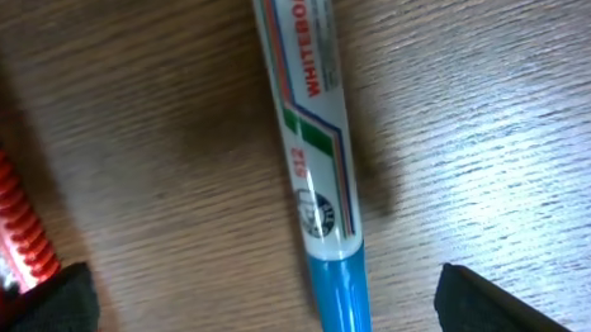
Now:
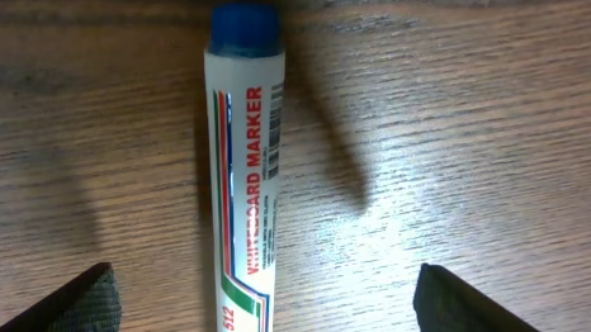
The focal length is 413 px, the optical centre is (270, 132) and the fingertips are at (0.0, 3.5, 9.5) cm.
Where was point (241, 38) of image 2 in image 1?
out of view
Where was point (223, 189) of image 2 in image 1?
out of view
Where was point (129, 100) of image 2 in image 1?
out of view
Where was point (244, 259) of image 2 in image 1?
[302, 78]
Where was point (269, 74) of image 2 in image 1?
out of view
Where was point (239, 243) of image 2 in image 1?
[292, 58]
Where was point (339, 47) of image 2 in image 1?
out of view
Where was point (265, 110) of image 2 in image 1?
out of view
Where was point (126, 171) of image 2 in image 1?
[171, 17]
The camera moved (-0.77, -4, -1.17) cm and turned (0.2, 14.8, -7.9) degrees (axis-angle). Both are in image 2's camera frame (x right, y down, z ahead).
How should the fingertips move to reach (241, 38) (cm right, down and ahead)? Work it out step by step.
Match in image 1: out of view, so can't triangulate
Depth by eye ≈ 7.5 cm
Right of the camera = (x - centre x) × depth / focal length = (241 - 270) × 7.5 / 413 = -0.5 cm
Down from the camera = (y - centre y) × depth / focal length = (38 - 132) × 7.5 / 413 = -1.7 cm
From the fingertips = (right, down, depth) - fingertips = (-0.5, -1.7, 7.5) - (0.0, 3.5, 9.5) = (-0.5, -5.2, -2.0) cm
Would the fingertips close on that exact spot? no
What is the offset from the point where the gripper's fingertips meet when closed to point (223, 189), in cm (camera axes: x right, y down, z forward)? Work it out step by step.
Match in image 1: out of view, so can't triangulate
Depth by eye ≈ 8.7 cm
Right of the camera = (x - centre x) × depth / focal length = (223 - 270) × 8.7 / 413 = -1.0 cm
Down from the camera = (y - centre y) × depth / focal length = (189 - 132) × 8.7 / 413 = 1.2 cm
From the fingertips = (right, down, depth) - fingertips = (-1.0, 1.2, 8.7) - (0.0, 3.5, 9.5) = (-1.0, -2.3, -0.8) cm
Would the fingertips close on that exact spot? no
